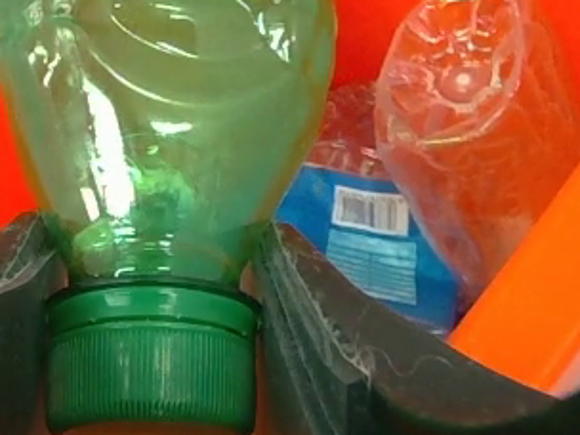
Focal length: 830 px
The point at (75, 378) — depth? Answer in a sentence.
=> In this image, the depth of the point at (75, 378) is roughly 111 millimeters.
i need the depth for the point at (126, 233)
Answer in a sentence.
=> Along the camera's viewing axis, the point at (126, 233) is 115 millimeters out.
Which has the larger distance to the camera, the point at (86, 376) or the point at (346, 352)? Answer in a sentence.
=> Out of the point at (86, 376) and the point at (346, 352), the one further from the camera is the point at (86, 376).
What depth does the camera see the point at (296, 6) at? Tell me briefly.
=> The point at (296, 6) is at a depth of 128 millimeters.
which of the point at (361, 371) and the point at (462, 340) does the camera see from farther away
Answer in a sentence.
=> For the point at (361, 371) versus the point at (462, 340), the deeper object is the point at (462, 340).
